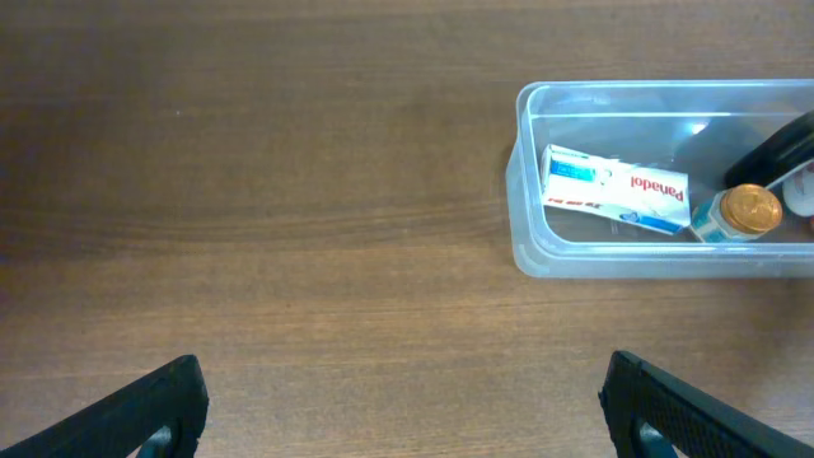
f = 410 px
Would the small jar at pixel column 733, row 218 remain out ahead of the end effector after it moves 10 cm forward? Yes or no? Yes
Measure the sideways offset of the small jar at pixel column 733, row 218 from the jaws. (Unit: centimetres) For the small jar at pixel column 733, row 218: 25.1 cm to the right.
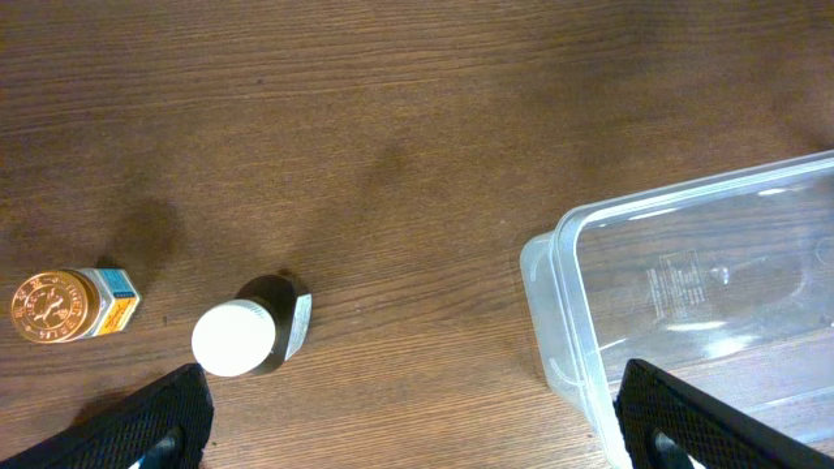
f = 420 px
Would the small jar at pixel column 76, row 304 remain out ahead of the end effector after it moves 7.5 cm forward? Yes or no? Yes
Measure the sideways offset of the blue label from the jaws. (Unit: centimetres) For the blue label: 18.7 cm to the left.
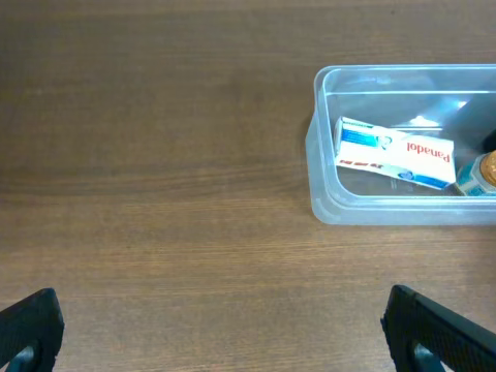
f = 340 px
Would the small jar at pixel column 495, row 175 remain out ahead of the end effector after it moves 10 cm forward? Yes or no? Yes
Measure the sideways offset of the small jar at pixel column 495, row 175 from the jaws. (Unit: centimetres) For the small jar at pixel column 495, row 175: 25.4 cm to the right.
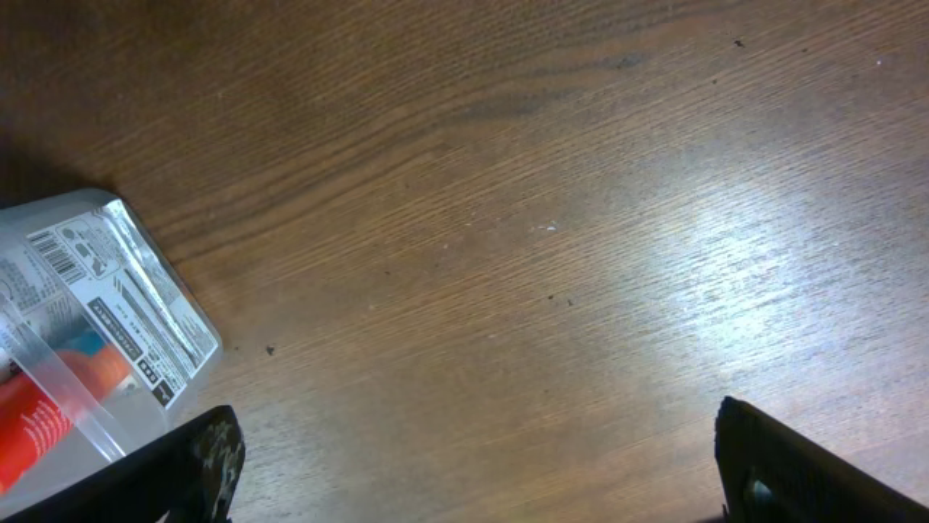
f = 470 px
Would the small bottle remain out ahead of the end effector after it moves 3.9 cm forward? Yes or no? Yes
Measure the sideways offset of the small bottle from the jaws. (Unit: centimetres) For the small bottle: 15.1 cm to the left.
